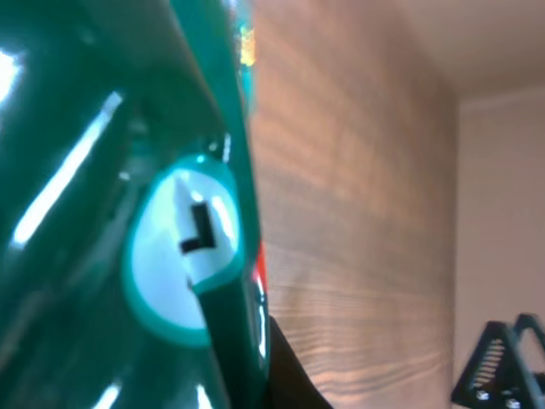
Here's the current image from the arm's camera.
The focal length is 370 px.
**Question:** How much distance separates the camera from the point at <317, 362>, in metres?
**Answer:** 0.443 metres

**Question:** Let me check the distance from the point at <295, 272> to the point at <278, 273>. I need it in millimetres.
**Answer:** 30 millimetres

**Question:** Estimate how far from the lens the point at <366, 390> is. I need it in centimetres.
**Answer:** 53.7 centimetres

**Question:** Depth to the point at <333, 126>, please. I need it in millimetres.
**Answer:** 490 millimetres

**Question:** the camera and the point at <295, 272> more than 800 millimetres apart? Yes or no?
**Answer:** No

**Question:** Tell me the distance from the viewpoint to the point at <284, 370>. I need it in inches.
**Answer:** 2.6 inches

